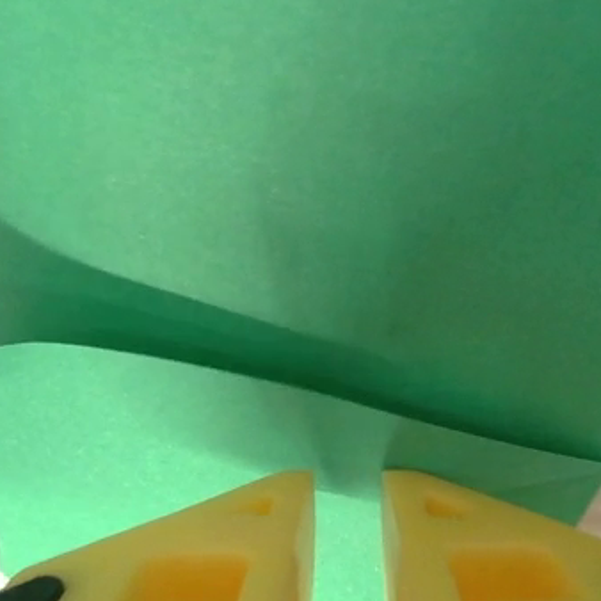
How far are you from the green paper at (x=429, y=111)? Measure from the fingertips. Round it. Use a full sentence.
The separation between the fingertips and the green paper at (x=429, y=111) measures 2 in.

